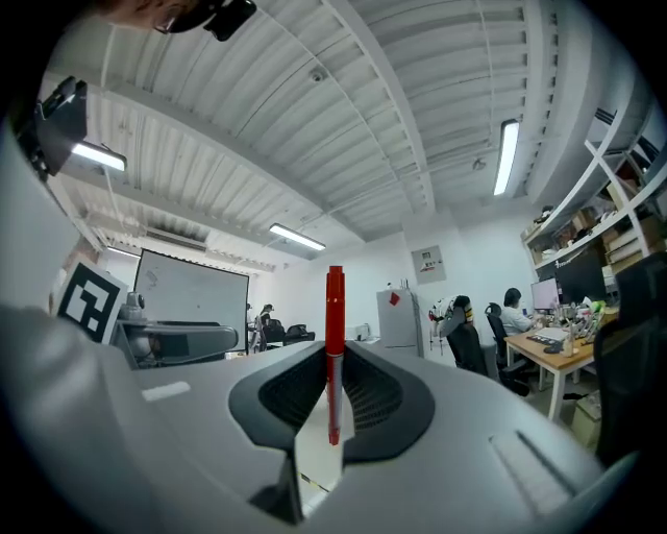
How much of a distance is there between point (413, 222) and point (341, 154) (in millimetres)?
1759

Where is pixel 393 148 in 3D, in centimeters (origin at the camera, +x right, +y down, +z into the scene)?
(63.3, -129.3, 148.5)

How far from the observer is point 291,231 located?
92.95 inches

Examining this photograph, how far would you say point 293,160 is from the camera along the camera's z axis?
1583 mm

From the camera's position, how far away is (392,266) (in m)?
2.882

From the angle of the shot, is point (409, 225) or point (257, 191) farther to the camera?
point (409, 225)

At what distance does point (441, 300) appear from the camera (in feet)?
3.680

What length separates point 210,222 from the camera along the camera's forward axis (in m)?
2.295

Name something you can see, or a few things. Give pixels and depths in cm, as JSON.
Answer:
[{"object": "slim red marker", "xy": [335, 308], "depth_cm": 9.1}]

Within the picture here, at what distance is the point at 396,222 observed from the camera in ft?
9.801

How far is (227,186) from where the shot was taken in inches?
70.08

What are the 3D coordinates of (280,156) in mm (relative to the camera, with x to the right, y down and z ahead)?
(-632, -1202, 1522)

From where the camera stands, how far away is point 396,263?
284.8 cm

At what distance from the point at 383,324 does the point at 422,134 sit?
8.060ft

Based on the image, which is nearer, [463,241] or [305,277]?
[463,241]

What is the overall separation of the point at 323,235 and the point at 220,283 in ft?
7.420

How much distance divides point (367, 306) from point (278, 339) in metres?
1.800

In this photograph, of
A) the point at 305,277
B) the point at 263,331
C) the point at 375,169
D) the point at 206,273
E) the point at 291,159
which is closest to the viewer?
the point at 206,273
